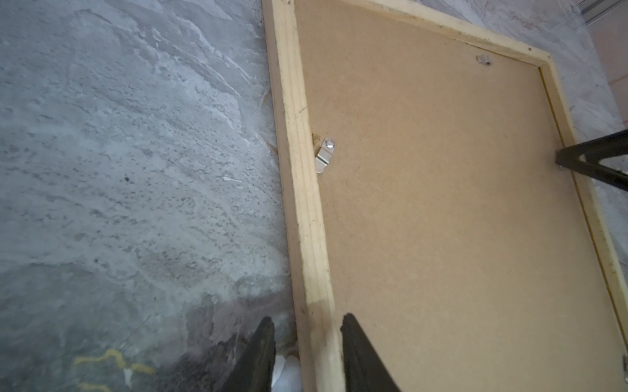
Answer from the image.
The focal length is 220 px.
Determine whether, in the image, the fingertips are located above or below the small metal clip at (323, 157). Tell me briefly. In the image, the fingertips are below the small metal clip at (323, 157).
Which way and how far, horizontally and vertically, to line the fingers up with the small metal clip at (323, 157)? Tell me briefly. Approximately 1.1 cm right and 5.0 cm up.
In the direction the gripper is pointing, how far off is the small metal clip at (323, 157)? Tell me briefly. Approx. 6.9 cm.
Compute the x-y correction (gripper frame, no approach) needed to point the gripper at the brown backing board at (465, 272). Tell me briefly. Go 11.6 cm right and 2.7 cm down.
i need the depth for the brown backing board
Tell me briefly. Roughly 15.9 cm from the viewpoint.
